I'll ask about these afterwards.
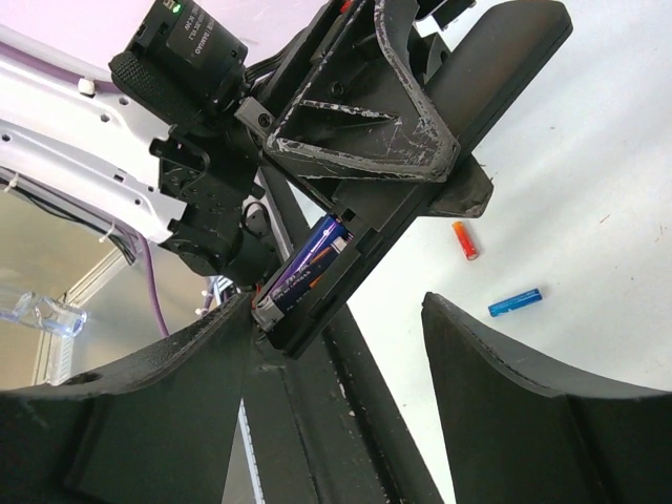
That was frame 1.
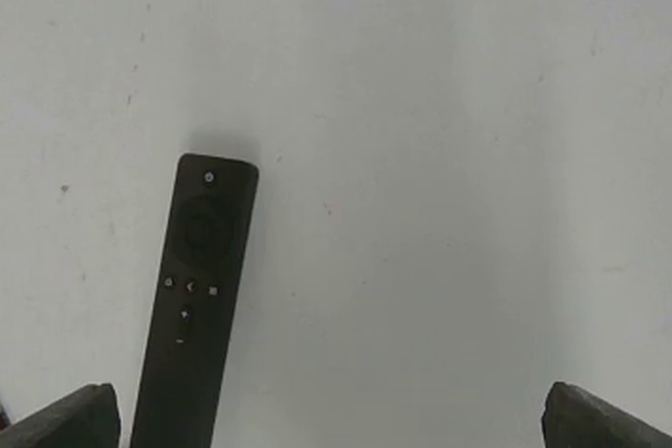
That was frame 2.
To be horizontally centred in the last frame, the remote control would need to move right.
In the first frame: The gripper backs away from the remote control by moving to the left.
